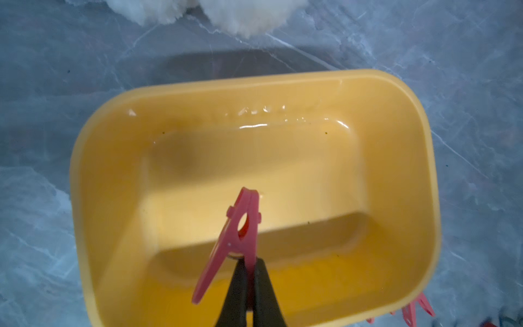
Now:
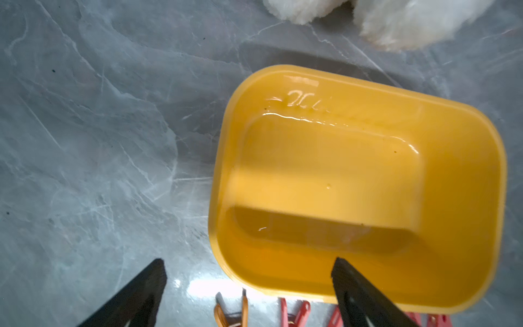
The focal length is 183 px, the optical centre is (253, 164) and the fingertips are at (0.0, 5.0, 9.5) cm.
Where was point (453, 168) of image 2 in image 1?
[382, 137]
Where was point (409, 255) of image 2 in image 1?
[365, 239]
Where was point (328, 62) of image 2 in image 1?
[227, 55]
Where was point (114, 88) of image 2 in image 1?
out of view
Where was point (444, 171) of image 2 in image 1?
[376, 141]
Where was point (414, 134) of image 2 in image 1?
[339, 108]
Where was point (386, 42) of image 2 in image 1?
[237, 28]
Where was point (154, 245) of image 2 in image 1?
[80, 324]
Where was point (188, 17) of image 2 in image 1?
[42, 51]
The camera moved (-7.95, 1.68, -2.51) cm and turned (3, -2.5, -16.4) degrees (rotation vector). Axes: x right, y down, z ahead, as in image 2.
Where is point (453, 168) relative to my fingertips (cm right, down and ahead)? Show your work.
Same point in image 1: (382, 137)
Lens distortion: small
Without the rotation = (382, 137) rotated by (-3, 2.5, 16.4) degrees = (395, 186)
Disparity in x = 395 - 453 = -58 px
Pixels from centre = 395 - 253 = 142 px
Depth = (focal length * move right - pixels from centre * move ahead) / disparity = (183 * (-7.95) - 142 * (-2.51)) / (-58) = (-1454.85 - (-356.42)) / (-58) = -1098.43 / (-58) = 18.9 cm
Right of the camera: about 20.8 cm
Down from the camera: about 0.4 cm
From the fingertips = (right, down, depth) - fingertips = (20.8, 0.4, 18.9) - (0.0, 5.0, 9.5) = (20.8, -4.6, 9.4) cm
Is that point where the fingertips would close? no
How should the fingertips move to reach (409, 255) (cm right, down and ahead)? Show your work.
Same point in image 1: (365, 239)
Lens distortion: small
Without the rotation = (365, 239) rotated by (-3, 2.5, 16.4) degrees = (351, 284)
Disparity in x = 351 - 409 = -58 px
Pixels from centre = 351 - 253 = 98 px
Depth = (focal length * move right - pixels from centre * move ahead) / disparity = (183 * (-7.95) - 98 * (-2.51)) / (-58) = (-1454.85 - (-245.98)) / (-58) = -1208.87 / (-58) = 20.8 cm
Right of the camera: about 17.9 cm
Down from the camera: about 9.7 cm
From the fingertips = (right, down, depth) - fingertips = (17.9, 9.7, 20.8) - (0.0, 5.0, 9.5) = (17.9, 4.7, 11.3) cm
Is that point where the fingertips would close? no
